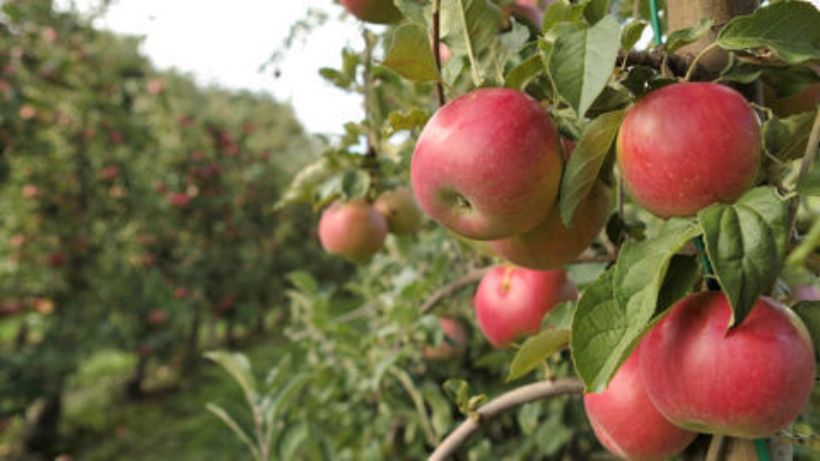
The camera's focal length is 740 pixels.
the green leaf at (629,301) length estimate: 3 in
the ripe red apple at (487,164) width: 3 in
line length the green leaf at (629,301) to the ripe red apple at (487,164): 4 in
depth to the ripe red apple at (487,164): 15 in
